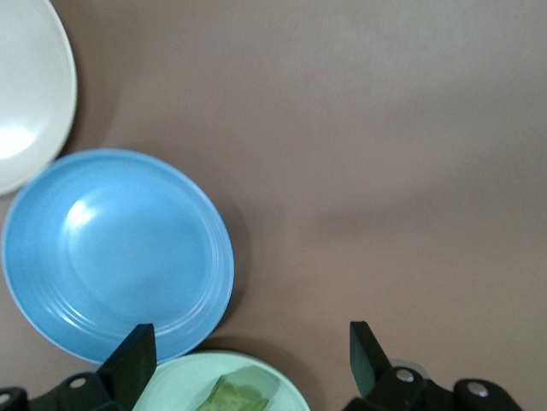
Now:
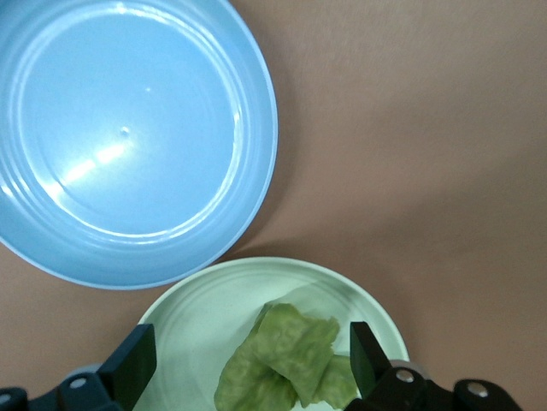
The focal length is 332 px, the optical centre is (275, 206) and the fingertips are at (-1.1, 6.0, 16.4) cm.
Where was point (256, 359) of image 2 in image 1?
out of view
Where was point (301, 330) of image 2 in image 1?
[239, 406]
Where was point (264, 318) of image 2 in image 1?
[217, 392]
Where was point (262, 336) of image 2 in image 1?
[213, 405]
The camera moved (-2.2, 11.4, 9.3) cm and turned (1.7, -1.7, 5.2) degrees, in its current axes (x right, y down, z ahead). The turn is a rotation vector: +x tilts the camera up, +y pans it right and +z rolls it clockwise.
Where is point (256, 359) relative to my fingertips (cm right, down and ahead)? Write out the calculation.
Same point in image 1: out of view, so can't triangulate
Depth by eye ≈ 20.7 cm
Right of the camera = (x − centre x) × depth / focal length = (256 − 275) × 20.7 / 332 = -1.2 cm
Down from the camera = (y − centre y) × depth / focal length = (359 − 206) × 20.7 / 332 = 9.5 cm
From the fingertips = (right, down, depth) − fingertips = (-1.2, 9.5, 20.7) − (-1.1, 6.0, 16.4) = (-0.1, 3.5, 4.3) cm
Would closing now pinch that exact spot? no
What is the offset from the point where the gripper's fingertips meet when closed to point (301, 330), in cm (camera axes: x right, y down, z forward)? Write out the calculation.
Same point in image 1: (239, 406)
Lens distortion: small
Corrected for the turn = (239, 406) rotated by (-1.7, 1.7, -5.2) degrees = (267, 421)
Disparity in y = 421 − 330 = 91 px
Pixels from centre = 421 − 206 = 215 px
Depth = (focal length × move down − pixels from centre × move ahead) / disparity = (332 × 11.4 − 215 × 9.3) / 91 = (3784.8 − 1999.5) / 91 = 1785.3 / 91 = 19.6 cm
Right of the camera = (x − centre x) × depth / focal length = (301 − 275) × 19.6 / 332 = 1.5 cm
Down from the camera = (y − centre y) × depth / focal length = (330 − 206) × 19.6 / 332 = 7.3 cm
From the fingertips = (right, down, depth) − fingertips = (1.5, 7.3, 19.6) − (-1.1, 6.0, 16.4) = (2.6, 1.3, 3.2) cm
Would closing now pinch that exact spot? no
